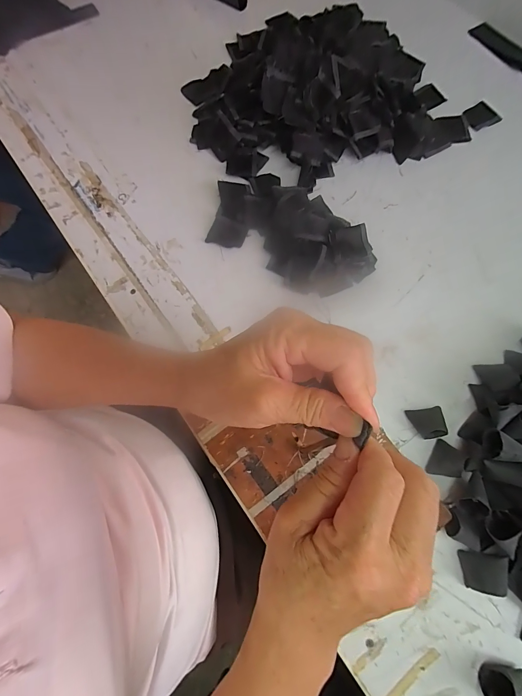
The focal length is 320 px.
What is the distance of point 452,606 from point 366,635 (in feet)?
0.312

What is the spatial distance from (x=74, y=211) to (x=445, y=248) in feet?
1.852

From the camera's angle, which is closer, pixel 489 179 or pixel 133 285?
pixel 133 285

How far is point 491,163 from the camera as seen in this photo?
511 mm

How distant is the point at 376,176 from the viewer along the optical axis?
509 mm

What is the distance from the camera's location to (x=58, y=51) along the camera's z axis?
61.2 cm

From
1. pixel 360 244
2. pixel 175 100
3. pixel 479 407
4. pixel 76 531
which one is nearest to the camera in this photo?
pixel 76 531

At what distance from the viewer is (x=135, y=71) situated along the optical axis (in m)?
0.571

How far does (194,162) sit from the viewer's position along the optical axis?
516mm

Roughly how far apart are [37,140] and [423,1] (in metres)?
0.795

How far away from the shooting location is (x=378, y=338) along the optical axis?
1.355ft

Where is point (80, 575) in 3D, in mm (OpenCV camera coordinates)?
(-109, 137, 192)

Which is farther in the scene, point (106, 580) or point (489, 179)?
point (489, 179)

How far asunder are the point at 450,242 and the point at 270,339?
0.444m

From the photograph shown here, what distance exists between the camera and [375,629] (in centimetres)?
33.0

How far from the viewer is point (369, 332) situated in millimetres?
415

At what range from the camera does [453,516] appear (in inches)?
13.62

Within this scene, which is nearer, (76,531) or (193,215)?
(76,531)

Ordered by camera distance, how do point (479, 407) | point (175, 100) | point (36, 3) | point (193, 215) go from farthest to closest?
1. point (36, 3)
2. point (175, 100)
3. point (193, 215)
4. point (479, 407)

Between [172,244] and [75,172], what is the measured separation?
216 millimetres

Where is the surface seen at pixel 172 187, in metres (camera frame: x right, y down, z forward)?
(-0.139, -0.254, 0.502)

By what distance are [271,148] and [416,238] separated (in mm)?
275

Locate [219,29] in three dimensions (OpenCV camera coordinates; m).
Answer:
(-0.080, -0.621, 0.618)
